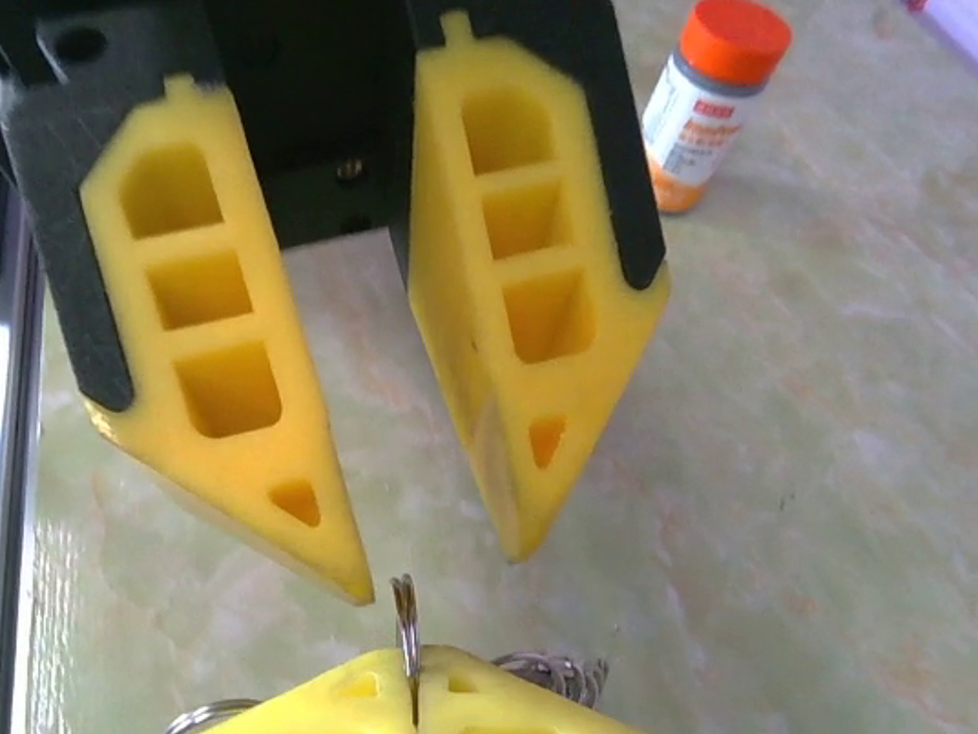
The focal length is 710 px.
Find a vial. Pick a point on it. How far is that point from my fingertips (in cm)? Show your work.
Where the fingertips would meet: at (414, 685), depth ≈ 9.3 cm
Vial: at (734, 41), depth ≈ 34.6 cm
Ahead = object depth − fingertip depth = 34.6 − 9.3 = 25.3 cm
Right of the fingertips ≈ 16.2 cm
Down from the fingertips ≈ -21.6 cm
Total distance = √(ahead² + right² + down²) = √(25.3² + 16.2² + (-21.6)²) = 37.0 cm
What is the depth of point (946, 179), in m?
0.494
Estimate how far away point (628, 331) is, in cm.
8.9
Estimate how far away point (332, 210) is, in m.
0.138
